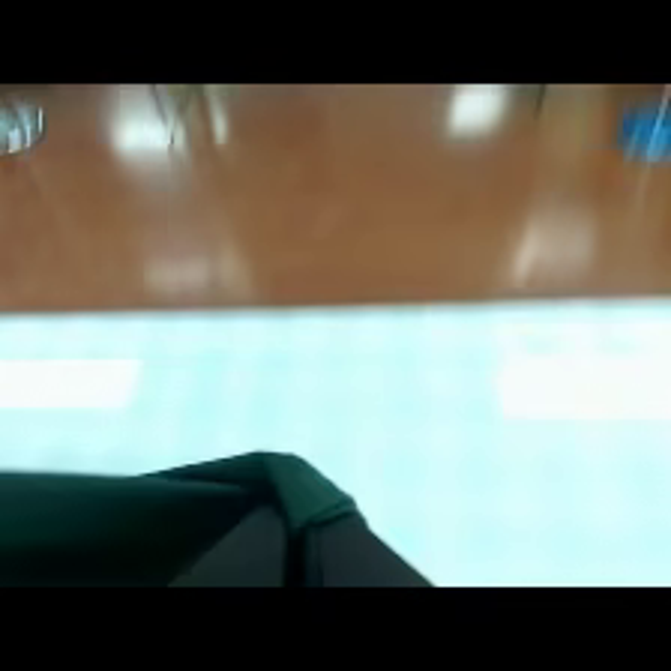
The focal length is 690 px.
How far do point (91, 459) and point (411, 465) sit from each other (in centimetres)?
35.1

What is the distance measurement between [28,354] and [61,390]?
82mm

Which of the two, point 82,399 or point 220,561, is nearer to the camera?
point 220,561

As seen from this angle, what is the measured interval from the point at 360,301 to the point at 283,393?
159 millimetres

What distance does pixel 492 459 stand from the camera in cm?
69.3

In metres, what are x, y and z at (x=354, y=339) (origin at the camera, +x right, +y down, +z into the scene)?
(0.075, -0.039, 0.810)

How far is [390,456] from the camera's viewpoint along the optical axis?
2.336 feet

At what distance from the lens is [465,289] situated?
824mm

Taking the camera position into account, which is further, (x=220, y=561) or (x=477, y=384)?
(x=477, y=384)

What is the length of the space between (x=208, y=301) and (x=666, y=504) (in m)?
0.556

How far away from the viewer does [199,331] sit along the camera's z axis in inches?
33.63

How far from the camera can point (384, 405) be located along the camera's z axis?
0.750 m

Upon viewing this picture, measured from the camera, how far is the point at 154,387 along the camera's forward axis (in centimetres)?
81.1

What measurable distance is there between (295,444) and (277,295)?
0.719ft

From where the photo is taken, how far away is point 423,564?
2.100 feet

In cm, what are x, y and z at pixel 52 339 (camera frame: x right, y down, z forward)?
(-30.6, -4.2, 88.0)

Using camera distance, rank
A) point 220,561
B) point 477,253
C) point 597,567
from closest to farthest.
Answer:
1. point 220,561
2. point 597,567
3. point 477,253

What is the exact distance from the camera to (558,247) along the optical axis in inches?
32.88

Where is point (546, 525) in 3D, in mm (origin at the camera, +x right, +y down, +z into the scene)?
(239, 143, 644)

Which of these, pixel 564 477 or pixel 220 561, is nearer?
pixel 220 561

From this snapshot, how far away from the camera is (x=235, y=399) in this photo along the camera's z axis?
2.570 ft

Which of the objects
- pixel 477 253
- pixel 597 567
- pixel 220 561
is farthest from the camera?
pixel 477 253

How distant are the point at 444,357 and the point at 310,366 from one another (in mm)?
154
